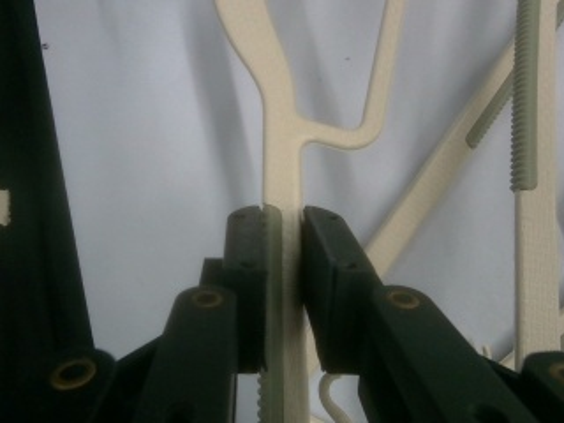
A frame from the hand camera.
Q1. I need to know: is the surface at <29, 145> over 9.3 cm from the camera?
A1. Yes.

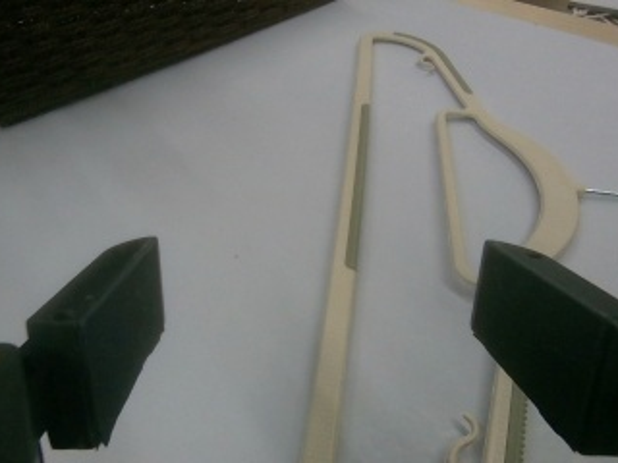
Q2. I need to know: is the surface at <402, 174> over 10 cm from the camera?
A2. Yes.

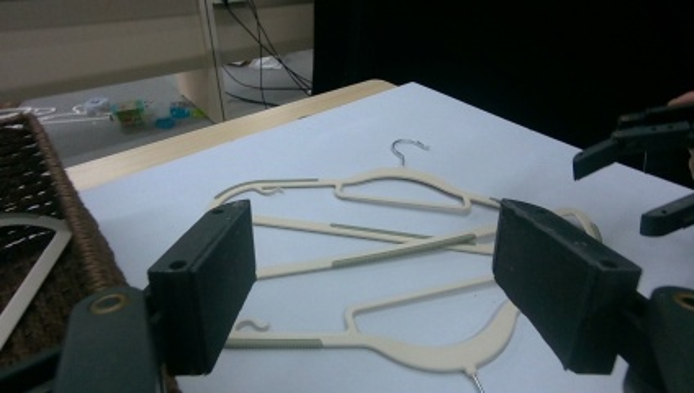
Q3. I need to know: is the surface at <139, 248> over 70 cm from the camera?
A3. No.

